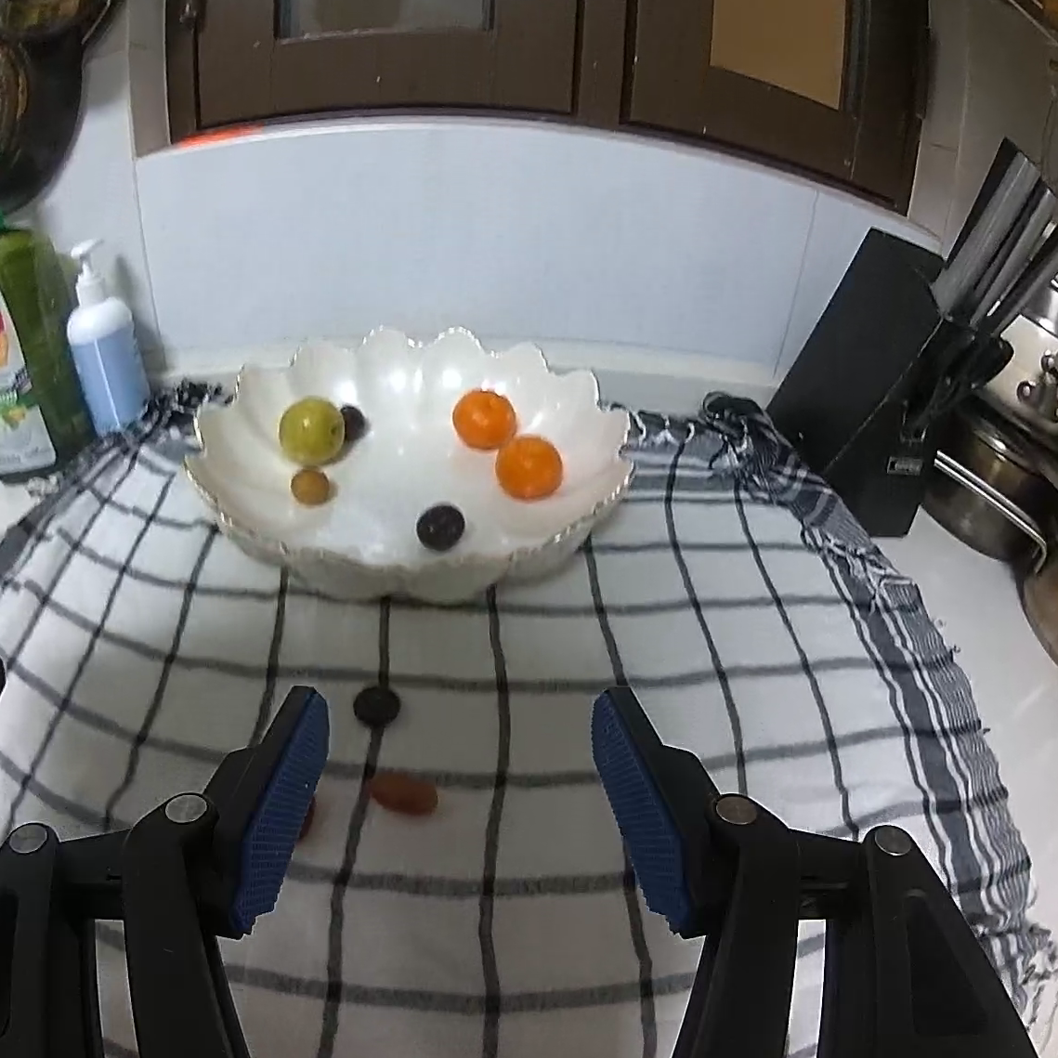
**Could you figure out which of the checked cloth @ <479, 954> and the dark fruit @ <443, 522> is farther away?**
dark fruit

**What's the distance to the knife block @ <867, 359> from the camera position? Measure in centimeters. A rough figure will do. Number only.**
34

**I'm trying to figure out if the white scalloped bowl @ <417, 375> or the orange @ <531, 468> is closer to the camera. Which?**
orange

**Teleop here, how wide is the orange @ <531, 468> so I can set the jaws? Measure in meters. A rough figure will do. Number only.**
0.04

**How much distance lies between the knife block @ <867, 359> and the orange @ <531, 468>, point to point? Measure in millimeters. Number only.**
278

